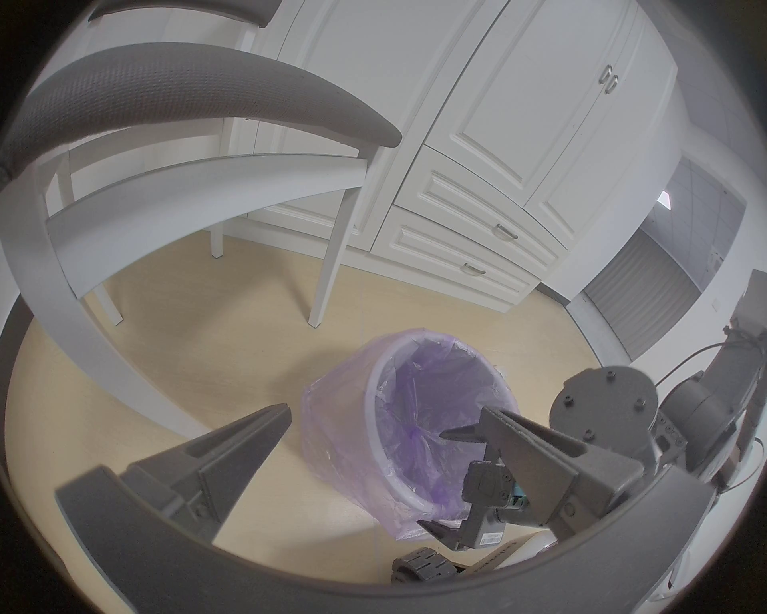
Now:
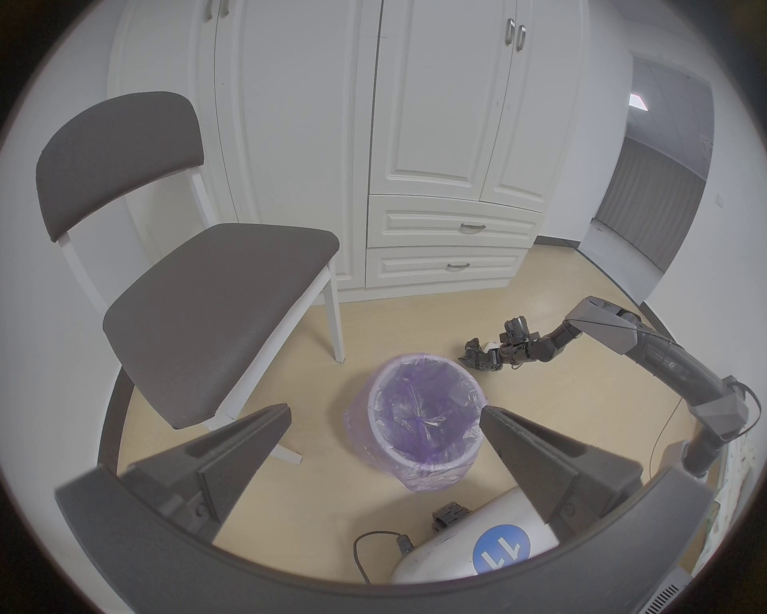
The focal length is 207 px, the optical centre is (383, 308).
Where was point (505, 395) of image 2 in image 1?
hidden
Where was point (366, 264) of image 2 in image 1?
[382, 225]
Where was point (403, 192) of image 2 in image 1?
[458, 160]
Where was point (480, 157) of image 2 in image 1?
[541, 165]
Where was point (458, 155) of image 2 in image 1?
[523, 152]
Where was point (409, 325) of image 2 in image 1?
[405, 313]
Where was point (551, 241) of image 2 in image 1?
[547, 290]
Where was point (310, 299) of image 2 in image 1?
[332, 183]
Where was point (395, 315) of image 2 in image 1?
[392, 298]
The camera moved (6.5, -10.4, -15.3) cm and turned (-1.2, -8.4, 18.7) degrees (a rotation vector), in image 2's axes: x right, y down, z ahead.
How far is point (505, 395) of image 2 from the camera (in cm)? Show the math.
Same point in image 1: hidden, so can't triangulate
Depth ≈ 61.1 cm
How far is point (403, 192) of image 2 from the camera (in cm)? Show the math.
Same point in image 1: (458, 160)
Lens distortion: too large to triangulate
Depth ≈ 58.4 cm
